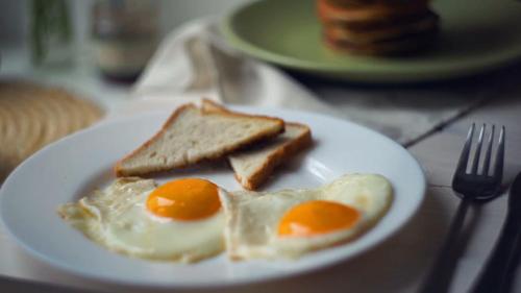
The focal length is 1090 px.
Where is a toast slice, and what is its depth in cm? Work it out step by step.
Location: (196, 140)
Edge pixels: (117, 163), (279, 119)
Apparent size = √((279 - 117)² + (163 - 119)²) = 168 px
Physical size ≈ 12.0 cm
Depth = focal length · physical size / apparent size = 1090 · 12.0 / 168 = 77.9 cm
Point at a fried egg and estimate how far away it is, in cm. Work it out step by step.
Location: (302, 216)
Edge pixels: (225, 235), (392, 195)
Apparent size = √((392 - 225)² + (235 - 195)²) = 172 px
Physical size ≈ 9.9 cm
Depth = focal length · physical size / apparent size = 1090 · 9.9 / 172 = 62.7 cm
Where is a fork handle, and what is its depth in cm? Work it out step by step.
Location: (446, 255)
Edge pixels: (432, 292), (467, 199)
Apparent size = √((467 - 432)² + (292 - 199)²) = 99 px
Physical size ≈ 5.6 cm
Depth = focal length · physical size / apparent size = 1090 · 5.6 / 99 = 61.7 cm
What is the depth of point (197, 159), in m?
0.754
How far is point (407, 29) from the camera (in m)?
0.910
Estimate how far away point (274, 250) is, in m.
0.605
